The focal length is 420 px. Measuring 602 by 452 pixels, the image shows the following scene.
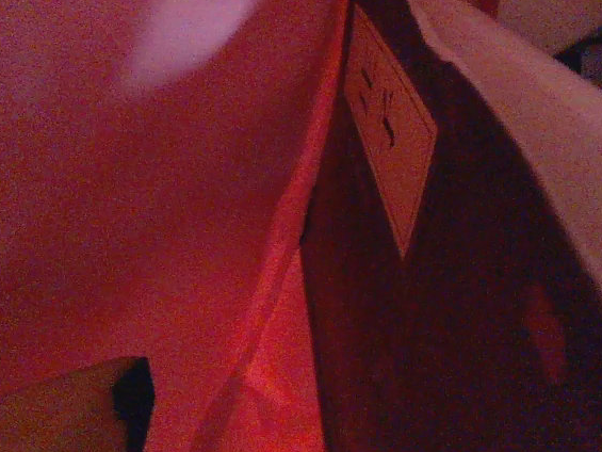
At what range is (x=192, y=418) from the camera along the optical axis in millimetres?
182

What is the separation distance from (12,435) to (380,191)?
87mm

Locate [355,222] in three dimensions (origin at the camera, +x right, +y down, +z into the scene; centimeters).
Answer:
(1.6, -0.1, 12.1)

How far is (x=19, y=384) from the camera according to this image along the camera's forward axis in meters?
0.153

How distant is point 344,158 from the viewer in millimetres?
128

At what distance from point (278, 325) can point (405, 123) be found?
0.122 meters

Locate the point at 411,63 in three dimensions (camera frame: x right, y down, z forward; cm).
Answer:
(2.3, -3.4, 8.5)

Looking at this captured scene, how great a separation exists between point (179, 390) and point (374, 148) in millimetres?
136

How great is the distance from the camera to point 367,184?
0.112 meters

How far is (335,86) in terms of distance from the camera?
0.135 meters

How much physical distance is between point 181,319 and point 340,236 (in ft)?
0.269

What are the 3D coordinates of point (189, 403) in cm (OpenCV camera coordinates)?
(-4.9, 7.7, 18.1)

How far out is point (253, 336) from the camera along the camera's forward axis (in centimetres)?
18.8

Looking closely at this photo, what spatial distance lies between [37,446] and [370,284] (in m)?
0.079

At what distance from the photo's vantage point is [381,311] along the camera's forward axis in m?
0.106

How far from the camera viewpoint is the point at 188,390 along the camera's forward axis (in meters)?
0.180

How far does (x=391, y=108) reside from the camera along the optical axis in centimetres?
9.6
